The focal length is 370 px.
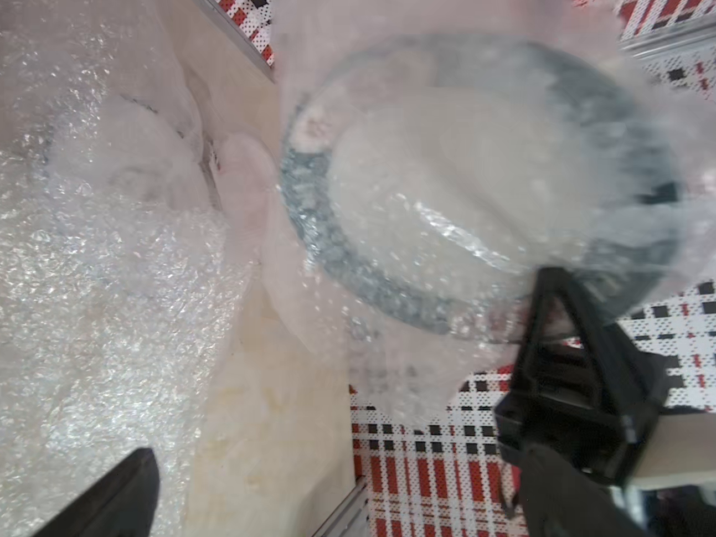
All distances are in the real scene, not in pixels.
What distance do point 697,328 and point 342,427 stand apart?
636 millimetres

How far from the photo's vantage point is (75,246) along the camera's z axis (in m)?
0.291

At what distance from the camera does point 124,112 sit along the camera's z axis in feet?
1.144

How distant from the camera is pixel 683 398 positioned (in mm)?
658

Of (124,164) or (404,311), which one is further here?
(124,164)

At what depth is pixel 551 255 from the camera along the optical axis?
0.215 m

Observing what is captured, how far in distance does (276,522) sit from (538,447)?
0.524m

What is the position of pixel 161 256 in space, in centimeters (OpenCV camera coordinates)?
(-20.2, -1.2, 37.0)

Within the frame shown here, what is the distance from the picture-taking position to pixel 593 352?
8.28 inches

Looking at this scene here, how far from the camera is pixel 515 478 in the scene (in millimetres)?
721

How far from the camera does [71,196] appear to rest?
0.291 metres

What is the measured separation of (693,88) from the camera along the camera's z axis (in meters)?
0.706

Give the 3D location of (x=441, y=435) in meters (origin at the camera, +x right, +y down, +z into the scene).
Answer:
(0.165, 0.316, 0.778)

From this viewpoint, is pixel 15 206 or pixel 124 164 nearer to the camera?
pixel 15 206

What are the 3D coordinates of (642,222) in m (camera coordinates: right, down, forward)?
(0.126, -0.019, 0.173)

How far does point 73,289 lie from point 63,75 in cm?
17.1

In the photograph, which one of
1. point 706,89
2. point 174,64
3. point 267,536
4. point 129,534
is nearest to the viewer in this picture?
point 129,534

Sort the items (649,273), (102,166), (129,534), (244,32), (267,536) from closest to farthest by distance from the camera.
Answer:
(129,534) → (649,273) → (102,166) → (267,536) → (244,32)

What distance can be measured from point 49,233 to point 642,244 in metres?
0.382

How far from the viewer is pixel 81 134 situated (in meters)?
0.305

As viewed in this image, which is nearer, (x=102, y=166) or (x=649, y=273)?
(x=649, y=273)

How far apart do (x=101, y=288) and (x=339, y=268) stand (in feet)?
0.710

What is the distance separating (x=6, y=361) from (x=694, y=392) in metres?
0.901
